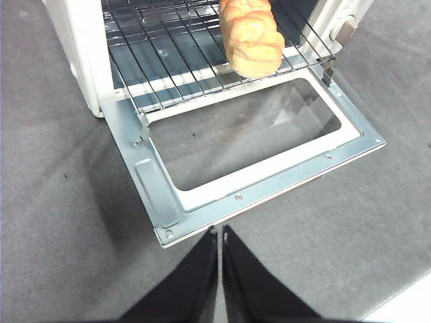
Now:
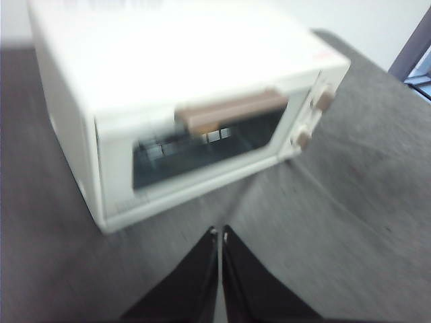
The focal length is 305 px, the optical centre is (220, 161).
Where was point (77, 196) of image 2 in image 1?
[74, 84]
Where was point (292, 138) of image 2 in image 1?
[332, 29]
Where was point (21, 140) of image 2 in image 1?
[11, 18]
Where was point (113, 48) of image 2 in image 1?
out of view
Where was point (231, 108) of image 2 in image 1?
out of view
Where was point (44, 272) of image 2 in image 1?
[38, 161]
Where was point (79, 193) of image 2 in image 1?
[76, 81]
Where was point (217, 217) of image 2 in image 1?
[233, 120]
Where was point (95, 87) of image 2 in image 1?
out of view
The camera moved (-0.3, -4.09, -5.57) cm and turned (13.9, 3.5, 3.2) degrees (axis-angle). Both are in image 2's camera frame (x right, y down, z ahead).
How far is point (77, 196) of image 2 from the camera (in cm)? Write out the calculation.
In image 1: (74, 84)
Lens distortion: small
Corrected for the turn = (74, 84) rotated by (-13.9, -3.5, -3.2) degrees = (53, 167)
Disparity in y = 167 − 196 = -29 px
Pixels from centre = 167 − 161 = 6 px
Depth = (focal length × move down − pixels from centre × move ahead) ÷ disparity = (305 × (-4.09) − 6 × (-5.57)) ÷ (-29) = (-1247.45 − (-33.42)) ÷ (-29) = -1214.03 ÷ (-29) = 41.9 cm
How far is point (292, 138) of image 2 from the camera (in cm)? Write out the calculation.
In image 1: (332, 29)
Lens distortion: small
Corrected for the turn = (332, 29) rotated by (-13.9, -3.5, -3.2) degrees = (299, 107)
Disparity in y = 107 − 138 = -31 px
Pixels from centre = 107 − 161 = -54 px
Depth = (focal length × move down − pixels from centre × move ahead) ÷ disparity = (305 × (-4.09) − (-54) × (-5.57)) ÷ (-31) = (-1247.45 − 300.78) ÷ (-31) = -1548.23 ÷ (-31) = 49.9 cm
